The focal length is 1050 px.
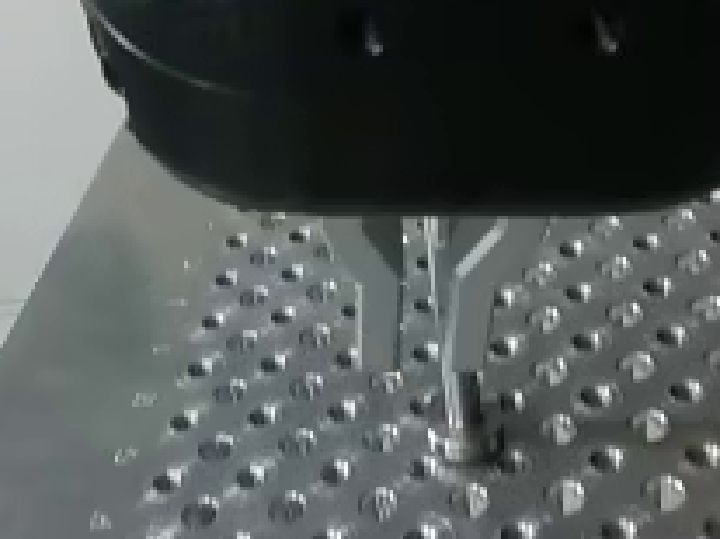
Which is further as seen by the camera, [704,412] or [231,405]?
[231,405]

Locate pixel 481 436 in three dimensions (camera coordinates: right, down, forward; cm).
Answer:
(2.7, 3.7, 23.6)

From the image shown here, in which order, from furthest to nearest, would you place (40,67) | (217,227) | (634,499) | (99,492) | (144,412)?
(40,67), (217,227), (144,412), (99,492), (634,499)

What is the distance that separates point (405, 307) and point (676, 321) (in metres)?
0.070

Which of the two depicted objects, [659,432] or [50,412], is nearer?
[659,432]

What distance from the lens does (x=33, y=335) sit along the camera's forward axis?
0.996ft

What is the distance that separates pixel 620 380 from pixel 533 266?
0.053 m

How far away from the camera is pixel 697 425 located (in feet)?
0.775

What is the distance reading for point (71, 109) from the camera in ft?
4.394

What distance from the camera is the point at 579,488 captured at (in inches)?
8.95

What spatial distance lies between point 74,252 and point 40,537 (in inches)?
4.76

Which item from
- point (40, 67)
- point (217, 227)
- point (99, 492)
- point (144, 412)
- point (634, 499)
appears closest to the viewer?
point (634, 499)

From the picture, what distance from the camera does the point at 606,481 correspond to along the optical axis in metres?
0.227

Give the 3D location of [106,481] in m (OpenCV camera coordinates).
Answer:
(-0.060, 0.050, 0.250)

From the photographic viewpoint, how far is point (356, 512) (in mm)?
230

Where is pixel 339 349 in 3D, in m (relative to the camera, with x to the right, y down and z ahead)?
(-0.005, 0.021, 0.277)

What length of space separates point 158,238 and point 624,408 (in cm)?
16.1

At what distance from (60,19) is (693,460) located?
45.91 inches

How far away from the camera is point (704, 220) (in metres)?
0.298

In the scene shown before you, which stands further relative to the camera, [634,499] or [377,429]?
[377,429]

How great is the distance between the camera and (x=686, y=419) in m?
0.238

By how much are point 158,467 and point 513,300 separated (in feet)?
0.337

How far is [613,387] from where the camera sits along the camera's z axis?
0.250 meters
